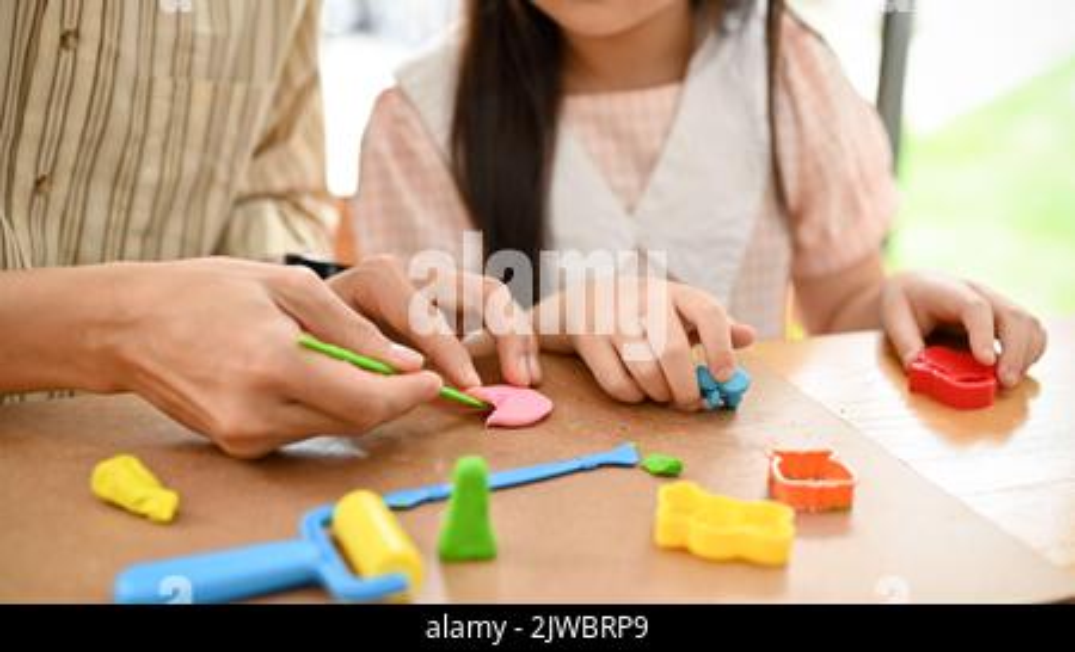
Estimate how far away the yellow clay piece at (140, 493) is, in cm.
59.7
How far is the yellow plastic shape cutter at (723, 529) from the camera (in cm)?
57.4
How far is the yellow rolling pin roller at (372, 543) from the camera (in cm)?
54.3
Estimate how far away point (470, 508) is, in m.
0.554
